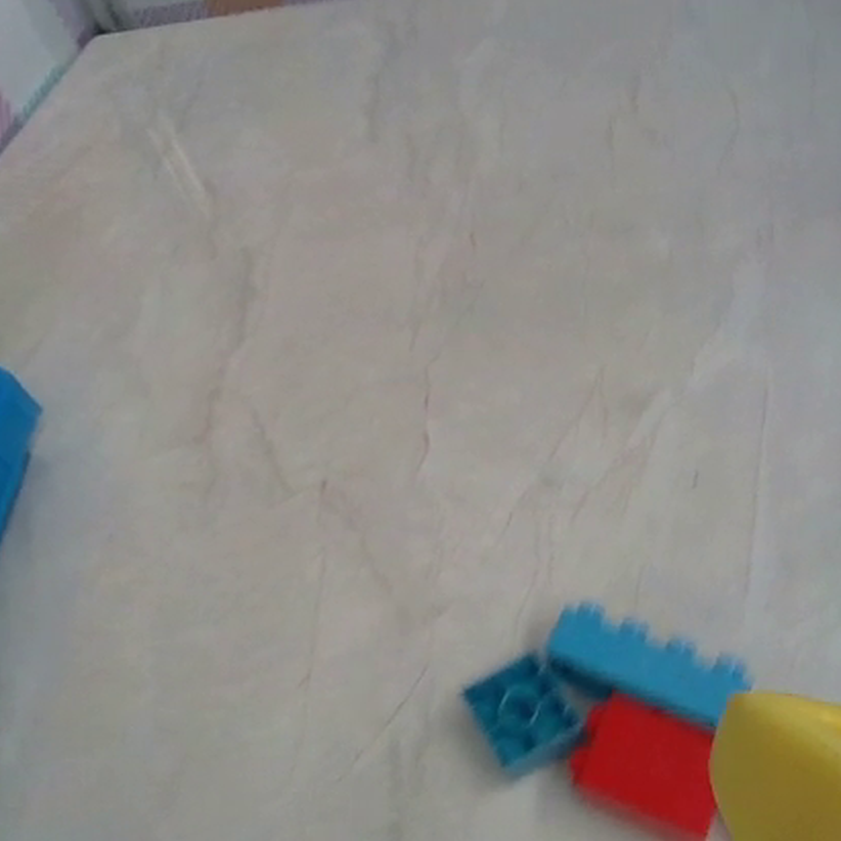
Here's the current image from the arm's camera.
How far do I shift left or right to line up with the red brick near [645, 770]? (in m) right: 0.106
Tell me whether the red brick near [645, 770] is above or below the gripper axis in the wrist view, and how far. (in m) down: 0.132
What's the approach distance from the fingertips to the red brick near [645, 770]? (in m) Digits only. 0.110
